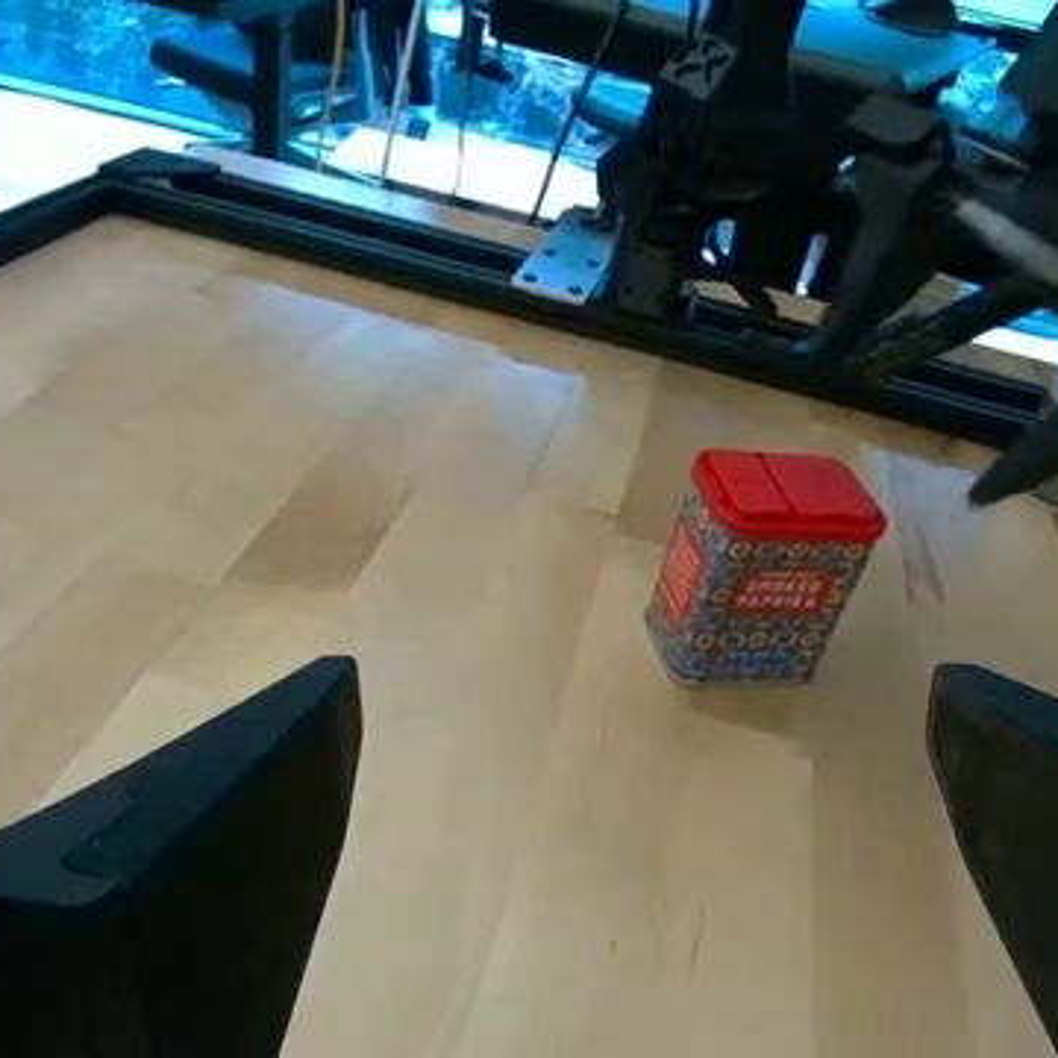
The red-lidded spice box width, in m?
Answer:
0.067 meters
